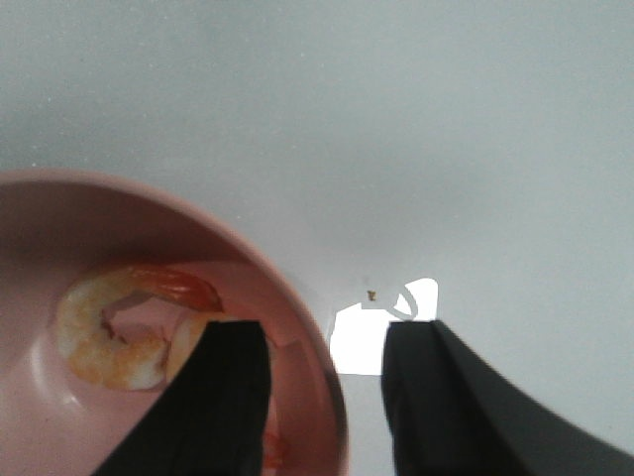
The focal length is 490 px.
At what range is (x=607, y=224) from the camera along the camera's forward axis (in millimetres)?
179

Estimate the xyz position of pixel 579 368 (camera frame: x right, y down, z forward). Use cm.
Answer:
(10.0, 5.4, 18.6)

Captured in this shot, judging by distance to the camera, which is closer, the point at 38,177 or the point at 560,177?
the point at 38,177

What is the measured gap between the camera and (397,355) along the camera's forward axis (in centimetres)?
9.9

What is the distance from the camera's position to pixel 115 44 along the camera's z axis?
0.165m

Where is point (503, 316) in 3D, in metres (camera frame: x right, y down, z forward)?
(0.071, 0.034, 0.183)

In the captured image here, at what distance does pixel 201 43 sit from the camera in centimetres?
16.6

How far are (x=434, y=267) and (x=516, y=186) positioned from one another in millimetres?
41

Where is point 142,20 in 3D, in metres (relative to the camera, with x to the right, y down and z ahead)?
(-0.058, -0.069, 0.165)

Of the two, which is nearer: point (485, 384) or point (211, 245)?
point (485, 384)

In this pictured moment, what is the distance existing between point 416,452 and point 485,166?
12.0 centimetres

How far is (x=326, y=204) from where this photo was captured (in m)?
0.174

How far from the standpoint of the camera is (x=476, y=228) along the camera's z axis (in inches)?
6.99

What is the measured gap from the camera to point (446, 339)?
0.334 ft

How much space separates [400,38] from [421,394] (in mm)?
124

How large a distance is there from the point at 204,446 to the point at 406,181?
0.116 meters

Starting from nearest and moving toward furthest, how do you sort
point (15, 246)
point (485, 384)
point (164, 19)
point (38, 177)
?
point (485, 384) → point (38, 177) → point (15, 246) → point (164, 19)

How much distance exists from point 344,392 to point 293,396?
3.7 cm

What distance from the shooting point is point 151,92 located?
0.550 ft

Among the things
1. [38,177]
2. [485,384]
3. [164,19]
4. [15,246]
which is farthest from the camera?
[164,19]

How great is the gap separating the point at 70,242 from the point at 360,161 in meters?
0.097

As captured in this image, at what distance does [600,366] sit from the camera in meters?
0.186

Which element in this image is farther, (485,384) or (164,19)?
(164,19)
